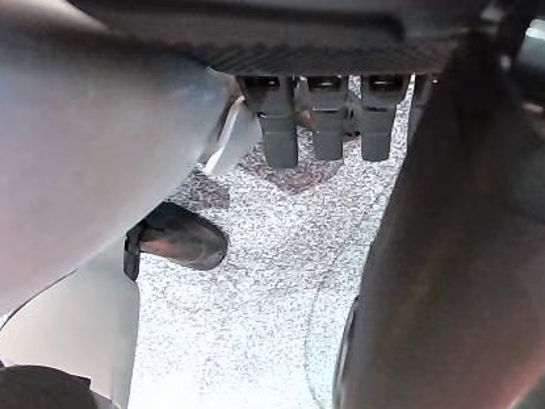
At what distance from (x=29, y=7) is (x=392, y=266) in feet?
0.240

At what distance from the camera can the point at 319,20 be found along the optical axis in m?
0.061

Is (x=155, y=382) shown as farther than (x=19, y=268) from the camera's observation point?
Yes

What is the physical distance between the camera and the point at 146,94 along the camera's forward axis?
8.9 centimetres

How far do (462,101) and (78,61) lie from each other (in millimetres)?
65

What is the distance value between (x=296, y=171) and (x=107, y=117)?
46.9cm

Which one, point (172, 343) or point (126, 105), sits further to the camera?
point (172, 343)

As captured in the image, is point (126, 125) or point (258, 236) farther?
point (258, 236)

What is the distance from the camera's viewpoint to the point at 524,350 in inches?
2.63

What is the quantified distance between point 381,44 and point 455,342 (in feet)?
0.180

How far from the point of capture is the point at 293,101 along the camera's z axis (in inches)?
5.47

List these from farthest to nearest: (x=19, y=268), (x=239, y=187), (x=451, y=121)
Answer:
(x=239, y=187)
(x=19, y=268)
(x=451, y=121)

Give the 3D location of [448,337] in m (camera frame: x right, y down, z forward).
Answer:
(0.032, 0.024, 0.070)

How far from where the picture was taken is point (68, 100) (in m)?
0.074

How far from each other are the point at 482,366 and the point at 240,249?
1.759ft

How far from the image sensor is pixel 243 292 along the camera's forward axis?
0.626 meters

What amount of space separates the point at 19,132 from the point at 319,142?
0.122 m

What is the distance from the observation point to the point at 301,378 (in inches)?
26.75

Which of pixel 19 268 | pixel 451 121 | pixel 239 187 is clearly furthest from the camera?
pixel 239 187

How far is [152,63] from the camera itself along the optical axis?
0.289 feet

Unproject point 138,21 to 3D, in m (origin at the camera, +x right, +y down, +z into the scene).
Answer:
(-0.021, -0.029, 0.067)

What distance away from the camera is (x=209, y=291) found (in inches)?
24.84

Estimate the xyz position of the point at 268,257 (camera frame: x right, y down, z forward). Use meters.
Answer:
(-0.003, 0.077, 0.601)
